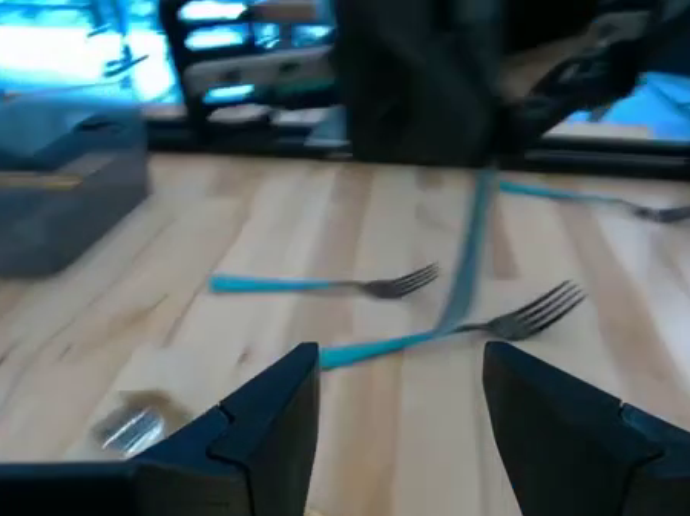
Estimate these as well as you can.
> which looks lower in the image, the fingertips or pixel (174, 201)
the fingertips
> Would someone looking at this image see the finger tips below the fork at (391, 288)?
yes
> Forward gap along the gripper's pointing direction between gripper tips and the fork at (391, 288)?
0.259 meters
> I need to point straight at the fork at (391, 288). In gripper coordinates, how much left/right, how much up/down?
right: 0.015 meters; down: 0.082 meters
